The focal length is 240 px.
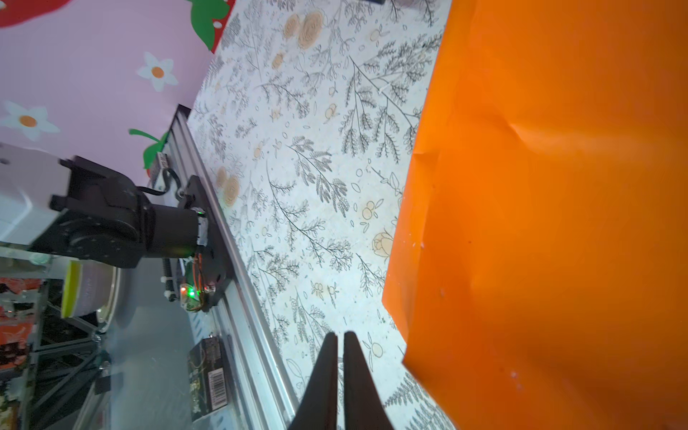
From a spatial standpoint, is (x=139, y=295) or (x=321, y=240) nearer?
(x=321, y=240)

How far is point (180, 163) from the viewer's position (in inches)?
17.84

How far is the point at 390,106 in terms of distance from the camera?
18.4cm

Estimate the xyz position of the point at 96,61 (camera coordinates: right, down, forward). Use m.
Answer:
(-0.408, -0.233, 0.404)

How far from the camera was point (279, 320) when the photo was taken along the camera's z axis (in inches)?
8.93

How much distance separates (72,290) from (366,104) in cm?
68.0

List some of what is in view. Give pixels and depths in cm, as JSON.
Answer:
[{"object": "barcode label", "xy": [218, 383], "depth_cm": 24.2}]

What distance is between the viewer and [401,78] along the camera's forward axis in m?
0.180

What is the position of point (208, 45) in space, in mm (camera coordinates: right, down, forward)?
(-258, -300, 472)

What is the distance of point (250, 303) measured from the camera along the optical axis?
25.7 centimetres

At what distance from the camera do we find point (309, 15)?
0.871 feet

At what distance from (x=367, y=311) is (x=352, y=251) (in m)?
0.041

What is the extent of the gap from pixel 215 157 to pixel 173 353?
10.91 inches

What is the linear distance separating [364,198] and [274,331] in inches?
5.80

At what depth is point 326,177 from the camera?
0.705ft

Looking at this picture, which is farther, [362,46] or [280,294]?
[280,294]

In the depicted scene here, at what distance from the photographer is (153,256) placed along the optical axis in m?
0.292

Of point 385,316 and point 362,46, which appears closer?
point 385,316
